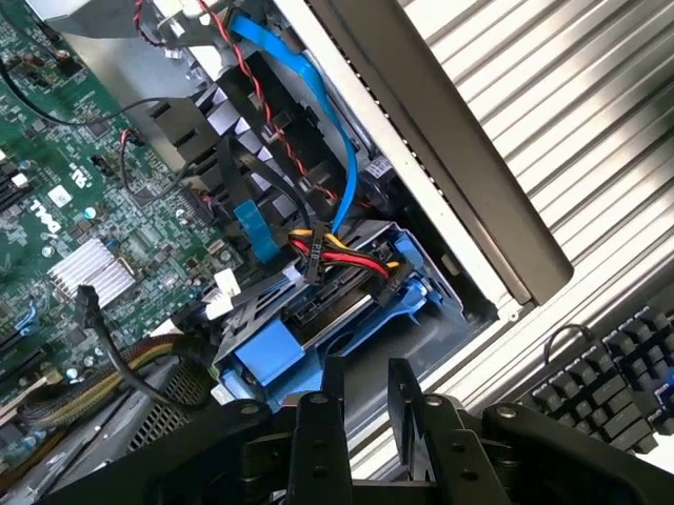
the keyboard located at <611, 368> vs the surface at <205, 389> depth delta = 6.4 cm
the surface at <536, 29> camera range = 37.1 cm
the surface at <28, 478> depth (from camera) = 26.5 cm
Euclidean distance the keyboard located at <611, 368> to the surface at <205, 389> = 35.1 cm
